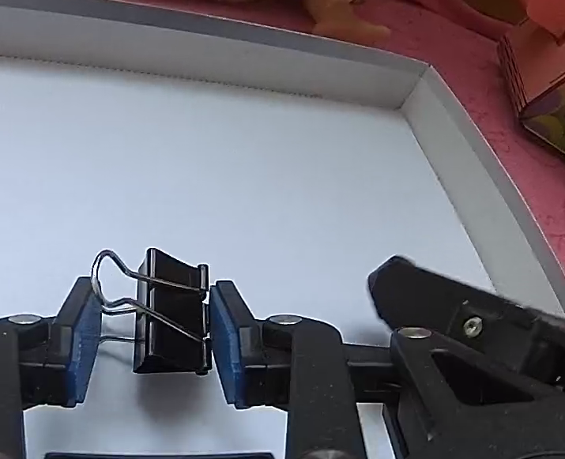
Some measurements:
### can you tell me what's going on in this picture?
a black gripper with blue pads is around a black binder clip, over a white surface with raised edges that sits on something pinkish red.

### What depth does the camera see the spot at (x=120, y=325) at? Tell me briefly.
Looks like 6.9 inches.

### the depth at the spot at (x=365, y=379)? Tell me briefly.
About 4.1 inches from the camera.

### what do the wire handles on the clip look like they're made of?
shiny metal

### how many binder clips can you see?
just one

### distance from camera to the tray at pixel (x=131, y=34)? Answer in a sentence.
It's about 9.5 inches away.

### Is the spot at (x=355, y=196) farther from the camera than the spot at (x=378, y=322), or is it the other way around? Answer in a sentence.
The spot at (x=355, y=196) is further.

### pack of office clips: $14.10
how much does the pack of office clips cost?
$14.10

